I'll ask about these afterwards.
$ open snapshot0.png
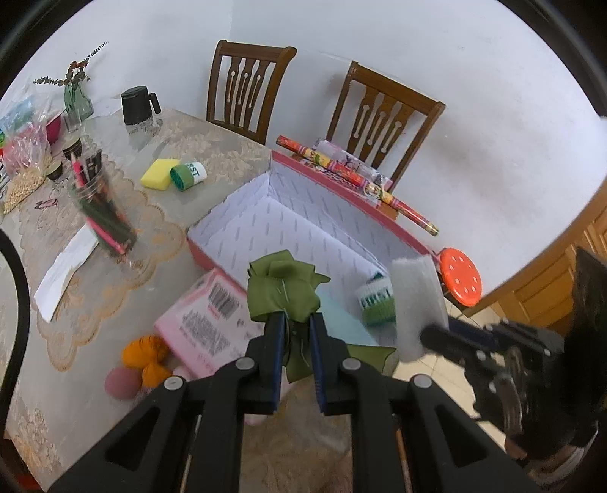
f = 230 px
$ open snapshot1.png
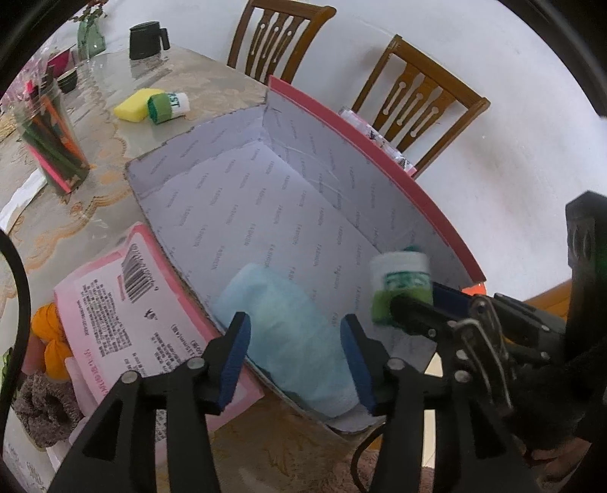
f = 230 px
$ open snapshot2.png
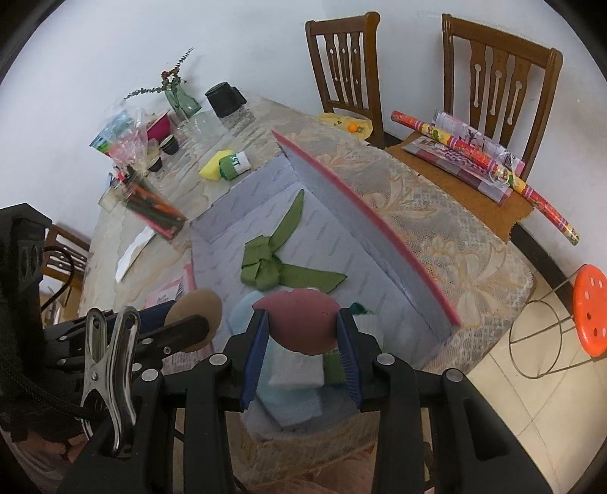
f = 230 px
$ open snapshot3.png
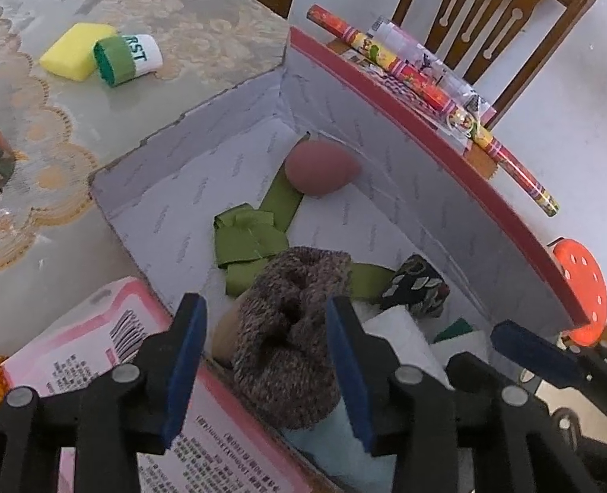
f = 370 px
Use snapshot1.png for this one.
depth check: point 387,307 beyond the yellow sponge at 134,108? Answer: no
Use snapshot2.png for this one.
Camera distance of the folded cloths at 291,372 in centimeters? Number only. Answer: 14.9
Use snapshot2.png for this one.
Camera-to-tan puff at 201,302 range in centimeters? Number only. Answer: 15.4
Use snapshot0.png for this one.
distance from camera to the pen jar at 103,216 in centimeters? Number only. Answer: 21.8
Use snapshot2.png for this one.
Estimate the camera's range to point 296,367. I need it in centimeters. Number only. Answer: 14.9
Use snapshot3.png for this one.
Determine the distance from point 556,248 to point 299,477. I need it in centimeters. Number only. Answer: 90.0
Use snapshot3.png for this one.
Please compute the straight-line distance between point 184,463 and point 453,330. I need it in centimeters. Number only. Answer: 16.6
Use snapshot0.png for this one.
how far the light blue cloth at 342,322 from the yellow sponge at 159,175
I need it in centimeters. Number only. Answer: 37.4
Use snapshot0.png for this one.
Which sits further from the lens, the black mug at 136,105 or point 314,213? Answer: black mug at 136,105
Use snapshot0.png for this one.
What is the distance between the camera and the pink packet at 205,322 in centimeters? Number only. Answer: 21.3
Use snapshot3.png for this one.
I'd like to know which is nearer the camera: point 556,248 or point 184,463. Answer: point 184,463
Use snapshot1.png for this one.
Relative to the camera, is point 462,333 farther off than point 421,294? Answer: no
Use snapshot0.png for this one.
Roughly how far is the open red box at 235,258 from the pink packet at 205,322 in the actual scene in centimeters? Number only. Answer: 11.2
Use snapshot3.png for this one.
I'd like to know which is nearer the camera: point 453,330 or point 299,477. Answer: point 299,477
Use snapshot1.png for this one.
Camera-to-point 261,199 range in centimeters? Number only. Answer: 22.2
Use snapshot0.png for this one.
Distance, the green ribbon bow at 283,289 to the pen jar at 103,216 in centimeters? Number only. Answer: 26.3
